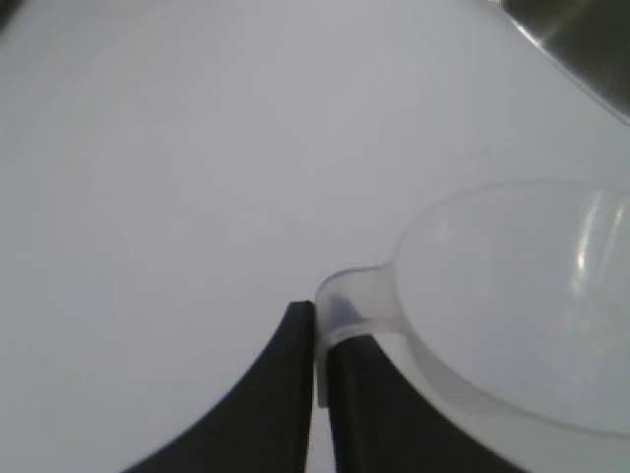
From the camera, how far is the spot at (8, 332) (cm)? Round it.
39 cm
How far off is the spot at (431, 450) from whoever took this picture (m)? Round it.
0.06 m
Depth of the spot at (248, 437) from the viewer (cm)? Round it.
7 cm
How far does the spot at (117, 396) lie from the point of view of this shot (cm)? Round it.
37 cm
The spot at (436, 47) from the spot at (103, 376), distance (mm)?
351 mm
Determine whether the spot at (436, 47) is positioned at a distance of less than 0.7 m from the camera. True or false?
true
